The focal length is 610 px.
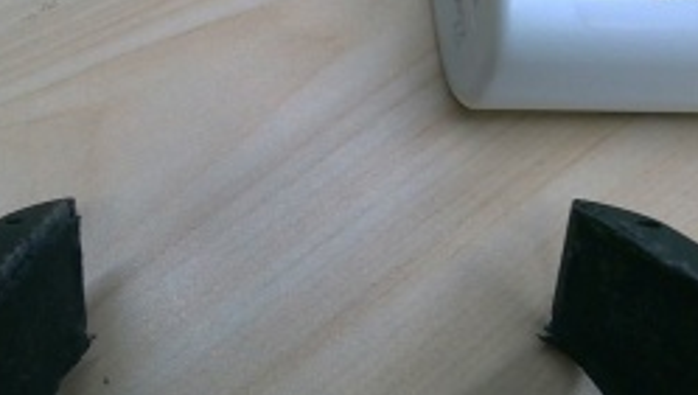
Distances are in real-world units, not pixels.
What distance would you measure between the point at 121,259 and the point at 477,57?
7.3cm

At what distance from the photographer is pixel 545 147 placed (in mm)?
127

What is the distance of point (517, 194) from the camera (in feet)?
0.397

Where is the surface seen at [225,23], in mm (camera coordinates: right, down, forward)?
(-28, -39, 134)

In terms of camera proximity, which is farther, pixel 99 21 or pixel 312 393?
pixel 99 21

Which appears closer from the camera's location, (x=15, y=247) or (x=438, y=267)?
(x=15, y=247)

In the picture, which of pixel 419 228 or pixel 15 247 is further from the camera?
pixel 419 228

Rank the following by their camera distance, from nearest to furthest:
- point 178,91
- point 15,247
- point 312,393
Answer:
point 15,247, point 312,393, point 178,91

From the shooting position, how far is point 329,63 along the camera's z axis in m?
0.131

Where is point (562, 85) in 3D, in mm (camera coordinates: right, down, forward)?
(37, -20, 114)

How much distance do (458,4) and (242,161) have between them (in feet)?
0.168

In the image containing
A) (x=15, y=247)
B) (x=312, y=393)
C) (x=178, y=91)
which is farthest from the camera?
(x=178, y=91)

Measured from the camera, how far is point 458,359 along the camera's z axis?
0.105 m

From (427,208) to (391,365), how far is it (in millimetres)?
31

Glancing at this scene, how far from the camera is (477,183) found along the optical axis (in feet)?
0.397

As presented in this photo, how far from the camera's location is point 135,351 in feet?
0.322

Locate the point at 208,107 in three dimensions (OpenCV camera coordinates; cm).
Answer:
(-2.9, -1.8, 12.3)

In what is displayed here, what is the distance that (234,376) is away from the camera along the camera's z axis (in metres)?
0.099

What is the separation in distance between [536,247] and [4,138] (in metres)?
0.105

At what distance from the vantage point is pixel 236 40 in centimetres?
13.2

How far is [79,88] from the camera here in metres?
0.121

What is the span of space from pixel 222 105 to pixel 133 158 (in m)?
0.021

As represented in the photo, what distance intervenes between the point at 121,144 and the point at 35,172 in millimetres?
18
